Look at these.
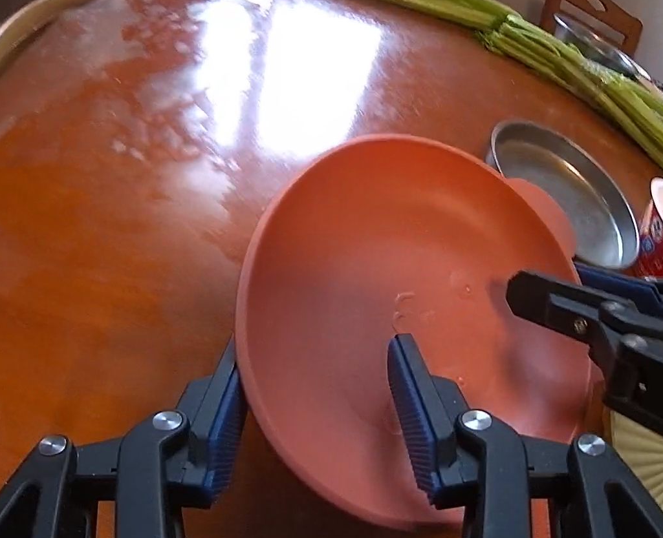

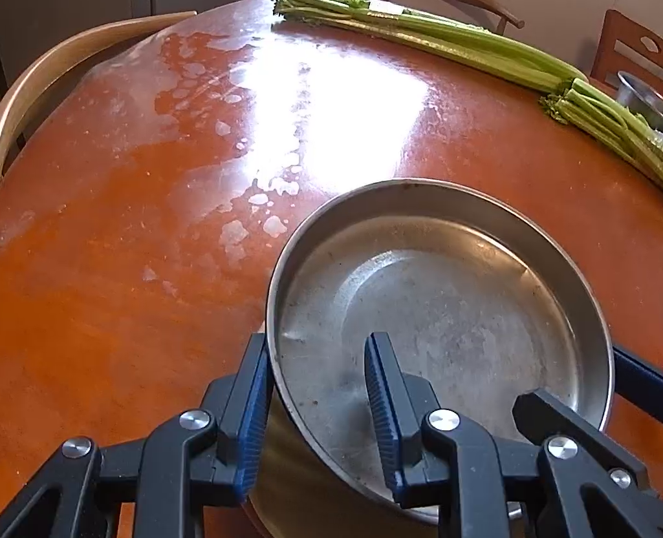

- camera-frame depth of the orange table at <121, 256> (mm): 189
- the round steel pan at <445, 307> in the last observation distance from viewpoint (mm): 160
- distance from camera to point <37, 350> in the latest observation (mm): 149
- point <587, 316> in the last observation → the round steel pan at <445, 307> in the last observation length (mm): 65
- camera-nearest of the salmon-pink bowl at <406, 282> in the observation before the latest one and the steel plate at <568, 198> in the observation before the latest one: salmon-pink bowl
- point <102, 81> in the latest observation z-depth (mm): 284
